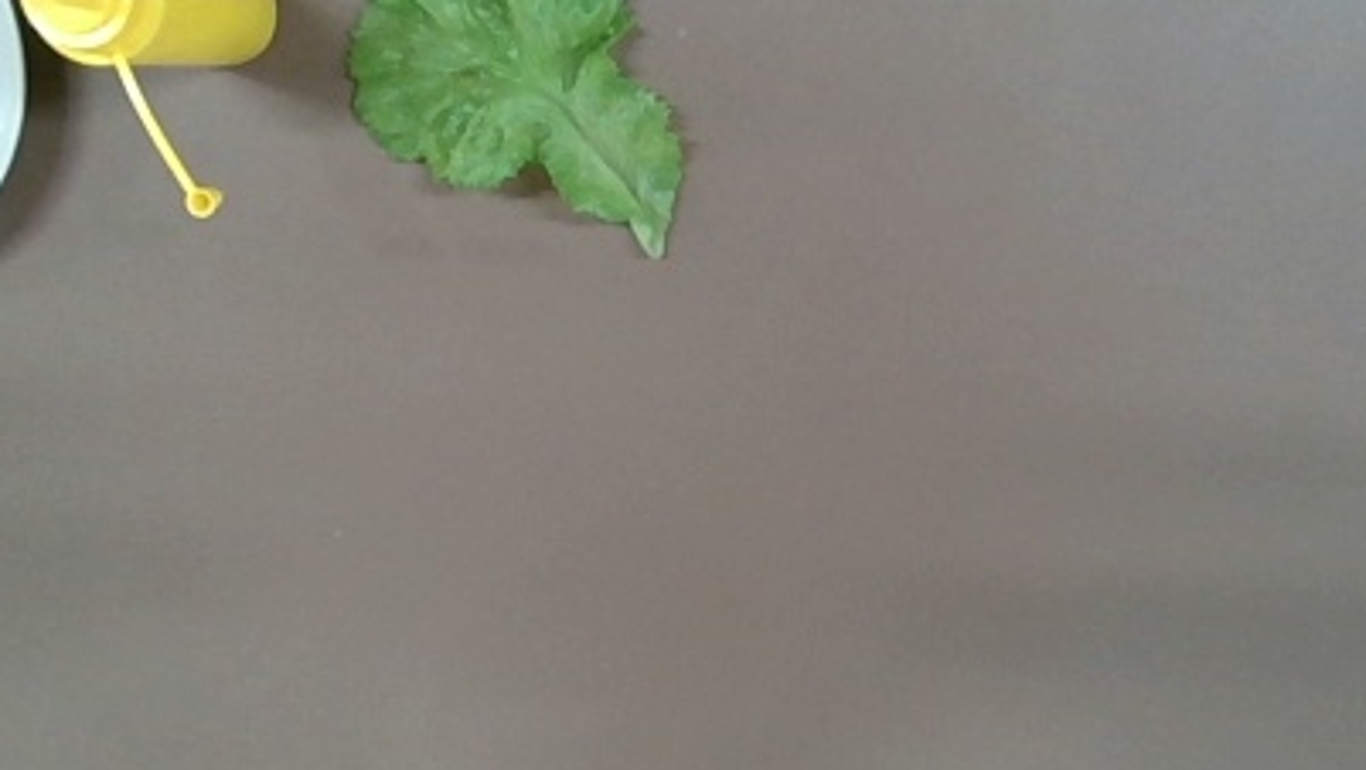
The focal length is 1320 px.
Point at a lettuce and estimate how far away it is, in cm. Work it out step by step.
Position in the image: (492, 28)
Edge pixels: (363, 13), (668, 120)
Span in the image = sqrt((668 - 363)^2 + (120 - 13)^2) = 323 px
True span: about 14.0 cm
Distance from the camera = focal length * true span / span in the image = 1320 * 14.0 / 323 = 57.2 cm
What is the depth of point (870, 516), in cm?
62.3
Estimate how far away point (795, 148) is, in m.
0.585
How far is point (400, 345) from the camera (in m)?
0.609
